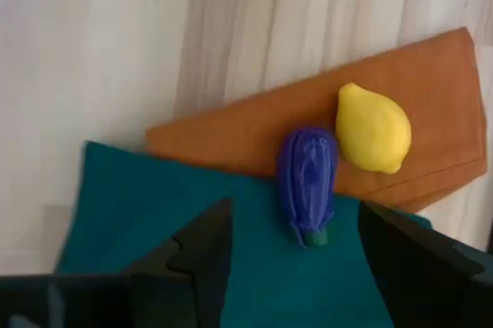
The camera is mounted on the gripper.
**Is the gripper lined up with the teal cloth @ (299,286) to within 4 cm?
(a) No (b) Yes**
(a) No

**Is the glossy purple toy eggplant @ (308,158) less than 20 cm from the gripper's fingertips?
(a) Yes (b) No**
(a) Yes

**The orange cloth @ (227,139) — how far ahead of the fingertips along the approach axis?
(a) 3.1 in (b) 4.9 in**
(a) 3.1 in

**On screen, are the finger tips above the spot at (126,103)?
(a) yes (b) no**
(b) no

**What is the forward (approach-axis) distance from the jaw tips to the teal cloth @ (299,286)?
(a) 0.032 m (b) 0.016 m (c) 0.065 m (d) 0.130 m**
(c) 0.065 m

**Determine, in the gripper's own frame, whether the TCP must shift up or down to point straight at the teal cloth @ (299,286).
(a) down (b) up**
(a) down

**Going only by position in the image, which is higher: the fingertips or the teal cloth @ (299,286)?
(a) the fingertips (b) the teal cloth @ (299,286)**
(a) the fingertips

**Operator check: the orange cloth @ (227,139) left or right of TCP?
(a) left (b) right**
(a) left

